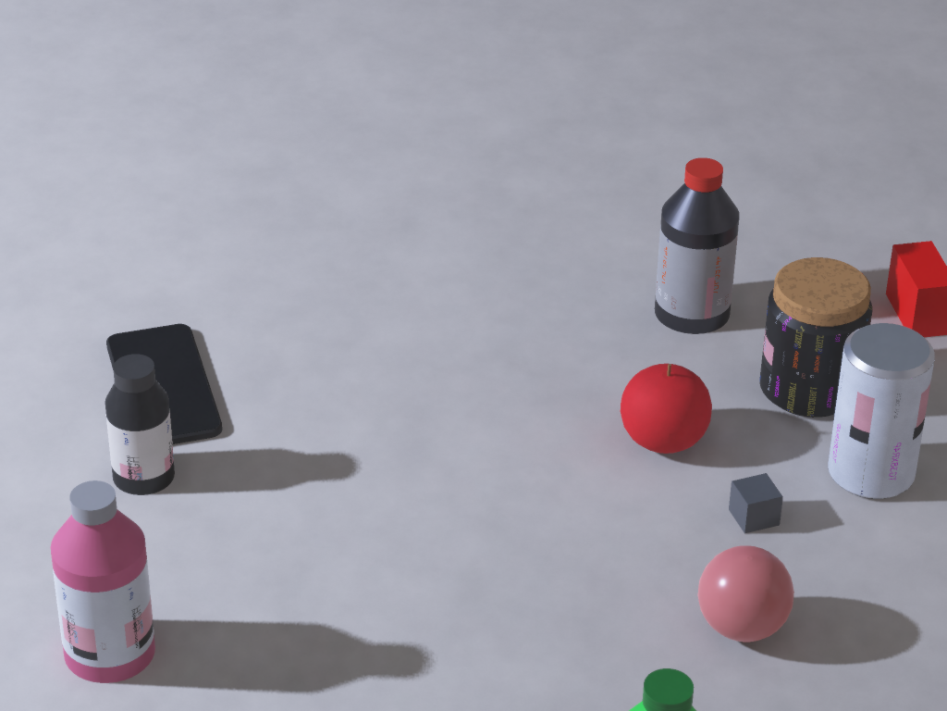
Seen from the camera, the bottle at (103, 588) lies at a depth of 1.59 meters.
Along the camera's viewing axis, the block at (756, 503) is 1.76 meters out.
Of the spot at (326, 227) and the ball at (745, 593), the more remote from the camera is the spot at (326, 227).
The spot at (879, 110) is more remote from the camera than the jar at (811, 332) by 0.42 meters.
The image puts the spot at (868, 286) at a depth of 1.85 meters.
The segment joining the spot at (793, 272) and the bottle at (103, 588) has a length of 0.60 meters.
